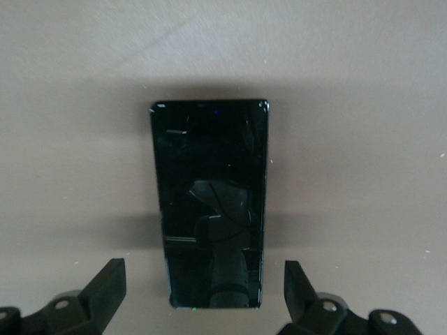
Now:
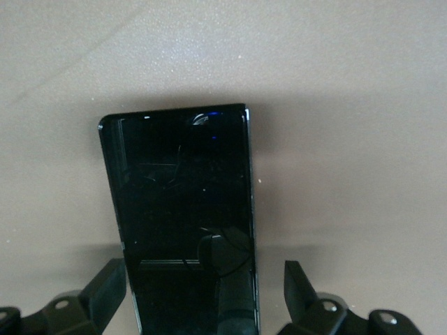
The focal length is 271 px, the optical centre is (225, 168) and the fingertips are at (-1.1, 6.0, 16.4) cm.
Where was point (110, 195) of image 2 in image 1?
[153, 166]
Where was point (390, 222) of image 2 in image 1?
[371, 201]
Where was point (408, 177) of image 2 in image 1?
[389, 166]
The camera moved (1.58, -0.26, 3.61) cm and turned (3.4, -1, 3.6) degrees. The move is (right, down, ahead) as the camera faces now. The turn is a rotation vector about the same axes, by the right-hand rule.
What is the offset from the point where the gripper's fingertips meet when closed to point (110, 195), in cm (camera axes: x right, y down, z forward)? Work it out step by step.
In image 1: (153, 166)
Lens distortion: small
With the camera's turn undone = (153, 166) rotated by (-3.4, 1, -3.6) degrees = (158, 186)
Parallax in x = 158 − 110 = 48 px
Pixels from centre = 158 − 225 = -67 px
Depth = (focal length × move right − pixels from centre × move ahead) ÷ parallax = (271 × 1.58 − (-67) × 3.61) ÷ 48 = (428.18 − (-241.87)) ÷ 48 = 670.05 ÷ 48 = 14.0 cm
Right of the camera = (x − centre x) × depth ÷ focal length = (110 − 225) × 14.0 ÷ 271 = -5.9 cm
Down from the camera = (y − centre y) × depth ÷ focal length = (195 − 168) × 14.0 ÷ 271 = 1.4 cm
Offset = (right, down, depth) − fingertips = (-5.9, 1.4, 14.0) − (-1.1, 6.0, 16.4) = (-4.8, -4.6, -2.4) cm
Between the fingers? no
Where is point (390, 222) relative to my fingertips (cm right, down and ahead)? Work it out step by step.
In image 1: (371, 201)
Lens distortion: small
With the camera's turn undone = (371, 201) rotated by (-3.4, 1, -3.6) degrees = (381, 208)
Parallax in y = 208 − 222 = -14 px
Pixels from centre = 208 − 168 = 40 px
Depth = (focal length × move down − pixels from centre × move ahead) ÷ parallax = (271 × (-0.26) − 40 × 3.61) ÷ (-14) = (-70.46 − 144.4) ÷ (-14) = -214.86 ÷ (-14) = 15.3 cm
Right of the camera = (x − centre x) × depth ÷ focal length = (390 − 225) × 15.3 ÷ 271 = 9.3 cm
Down from the camera = (y − centre y) × depth ÷ focal length = (222 − 168) × 15.3 ÷ 271 = 3.0 cm
Offset = (right, down, depth) − fingertips = (9.3, 3.0, 15.3) − (-1.1, 6.0, 16.4) = (10.4, -3.0, -1.1) cm
Between the fingers? no
